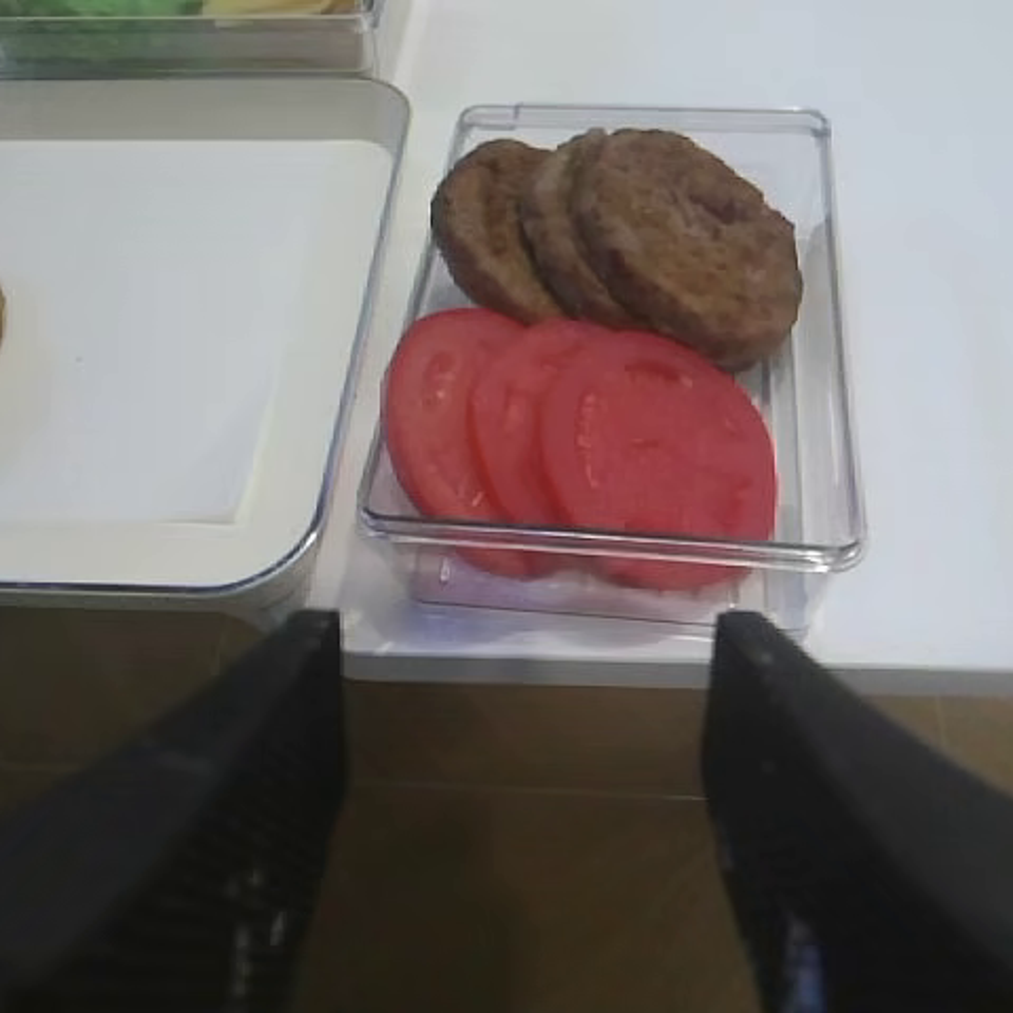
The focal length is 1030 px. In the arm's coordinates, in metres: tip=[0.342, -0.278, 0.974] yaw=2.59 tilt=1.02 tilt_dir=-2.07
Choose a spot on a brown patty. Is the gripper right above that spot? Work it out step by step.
Brown patty: pixel (684, 241)
Where the gripper would land: (577, 970)
Gap right in the picture ≈ 0.043 m
Gap up in the picture ≈ 0.211 m
Picture right, in the arm's axes = (cos(yaw), sin(yaw)) = (cos(2.59), sin(2.59)) = (-0.852, 0.524)
Picture up, in the arm's axes = (-sin(yaw), cos(yaw)) = (-0.524, -0.852)
Move = gap right · picture right + gap up · picture up = 0.043 · (-0.852, 0.524) + 0.211 · (-0.524, -0.852) = (-0.147, -0.157) m
Goal = tip + move = (0.342, -0.278) + (-0.147, -0.157) = (0.195, -0.435) m
Distance to move = √((-0.147)² + (-0.157)²) = 0.215 m
Lined up (within 0.02 m)? 0.215 ≥ 0.02, so no
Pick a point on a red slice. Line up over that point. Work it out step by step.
Red slice: pixel (657, 448)
Where the gripper would land: (577, 970)
Gap right in the picture ≈ 0.029 m
Gap up in the picture ≈ 0.138 m
Picture right, in the arm's axes = (cos(yaw), sin(yaw)) = (cos(2.59), sin(2.59)) = (-0.852, 0.524)
Picture up, in the arm's axes = (-sin(yaw), cos(yaw)) = (-0.524, -0.852)
Move = gap right · picture right + gap up · picture up = 0.029 · (-0.852, 0.524) + 0.138 · (-0.524, -0.852) = (-0.097, -0.102) m
Goal = tip + move = (0.342, -0.278) + (-0.097, -0.102) = (0.245, -0.380) m
Distance to move = √((-0.097)² + (-0.102)²) = 0.141 m
Lined up to begin with (within 0.02 m)? 0.141 ≥ 0.02, so no
